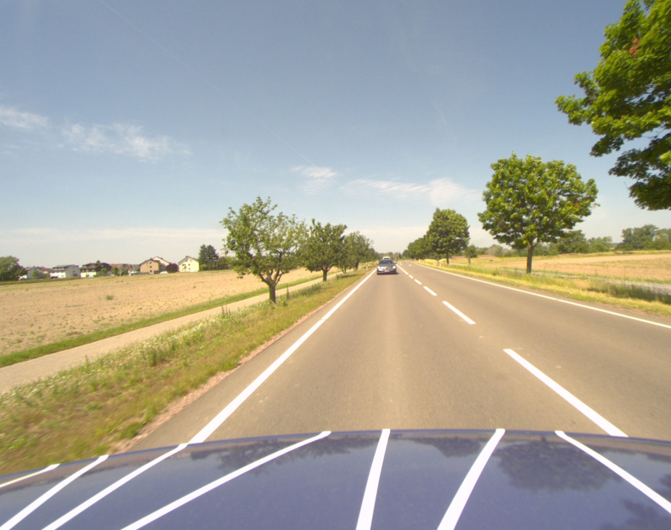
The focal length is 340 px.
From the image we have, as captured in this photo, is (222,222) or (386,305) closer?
(386,305)

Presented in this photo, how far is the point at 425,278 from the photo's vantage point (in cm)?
2430

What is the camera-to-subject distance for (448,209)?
53.7 m

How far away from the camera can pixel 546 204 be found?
1906cm

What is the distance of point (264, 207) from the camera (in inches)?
736

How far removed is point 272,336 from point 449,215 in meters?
49.3

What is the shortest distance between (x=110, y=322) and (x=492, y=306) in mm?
19504

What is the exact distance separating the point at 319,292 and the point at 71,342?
9.96 meters

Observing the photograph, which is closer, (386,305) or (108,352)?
(386,305)

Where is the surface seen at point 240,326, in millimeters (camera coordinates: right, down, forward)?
(-2508, 1679, 9842)

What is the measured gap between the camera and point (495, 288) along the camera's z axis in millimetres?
15214

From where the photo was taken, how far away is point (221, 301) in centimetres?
2592

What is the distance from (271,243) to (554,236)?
59.5 ft

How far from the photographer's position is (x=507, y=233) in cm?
2466

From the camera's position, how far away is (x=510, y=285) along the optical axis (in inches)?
657

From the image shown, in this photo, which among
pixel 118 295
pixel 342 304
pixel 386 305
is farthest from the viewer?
pixel 118 295

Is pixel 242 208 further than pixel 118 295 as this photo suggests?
No

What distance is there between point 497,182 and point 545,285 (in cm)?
982

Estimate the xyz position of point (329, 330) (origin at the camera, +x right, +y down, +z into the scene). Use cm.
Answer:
(-7, 154, 802)

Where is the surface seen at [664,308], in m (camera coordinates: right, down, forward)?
(9.34, 1.24, 8.31)

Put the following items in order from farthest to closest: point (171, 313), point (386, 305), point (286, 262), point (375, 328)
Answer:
point (171, 313) → point (286, 262) → point (386, 305) → point (375, 328)

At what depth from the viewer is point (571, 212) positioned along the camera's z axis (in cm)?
1859

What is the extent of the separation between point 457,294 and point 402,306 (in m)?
3.91
